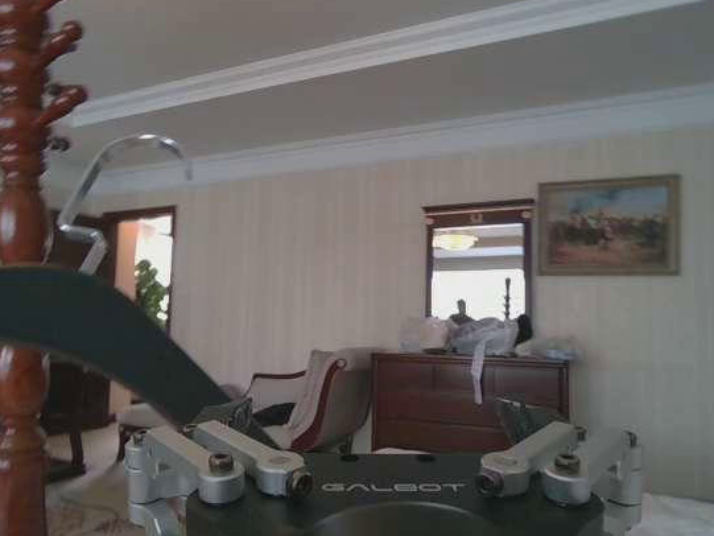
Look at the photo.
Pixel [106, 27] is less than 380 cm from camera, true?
yes

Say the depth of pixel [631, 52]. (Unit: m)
Roughly 2.763 m from the viewpoint.

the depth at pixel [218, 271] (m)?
That's 4.464 m.

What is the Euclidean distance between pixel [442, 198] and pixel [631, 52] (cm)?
Best guess: 142.8 cm.

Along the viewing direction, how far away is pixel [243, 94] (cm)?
332.1 cm from the camera.

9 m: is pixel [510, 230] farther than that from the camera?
no

